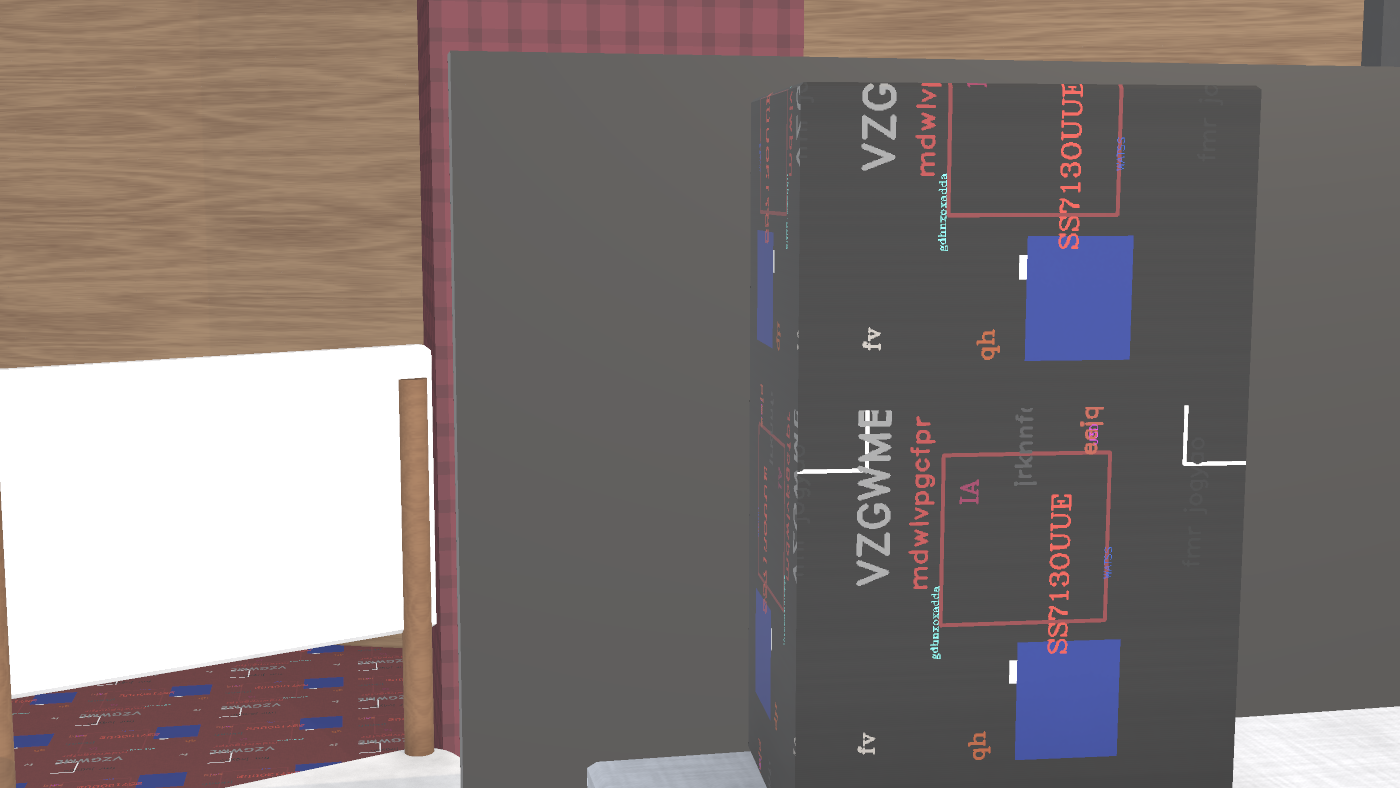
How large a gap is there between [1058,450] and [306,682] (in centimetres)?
321.1

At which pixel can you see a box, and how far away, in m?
(998, 432), 0.329 m

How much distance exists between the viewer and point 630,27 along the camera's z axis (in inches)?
96.62

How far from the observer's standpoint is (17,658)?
4.470ft

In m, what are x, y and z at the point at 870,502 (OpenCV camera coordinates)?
(0.034, 0.021, 0.328)

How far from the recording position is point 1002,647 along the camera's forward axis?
0.335 m

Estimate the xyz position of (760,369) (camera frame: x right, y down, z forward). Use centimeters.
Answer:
(1.3, -0.5, 37.0)

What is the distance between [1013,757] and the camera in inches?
13.30

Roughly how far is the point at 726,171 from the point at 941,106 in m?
0.403

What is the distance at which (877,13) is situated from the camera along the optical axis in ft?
10.799

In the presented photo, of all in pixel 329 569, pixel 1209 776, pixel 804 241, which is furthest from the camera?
pixel 329 569

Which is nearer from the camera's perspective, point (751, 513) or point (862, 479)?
point (862, 479)

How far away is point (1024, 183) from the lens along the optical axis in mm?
323

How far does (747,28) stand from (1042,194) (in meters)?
2.225

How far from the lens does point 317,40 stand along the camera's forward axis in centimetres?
348.4

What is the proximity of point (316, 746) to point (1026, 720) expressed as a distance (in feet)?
9.214

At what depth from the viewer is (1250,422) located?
0.784 metres

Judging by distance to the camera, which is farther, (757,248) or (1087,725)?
(757,248)
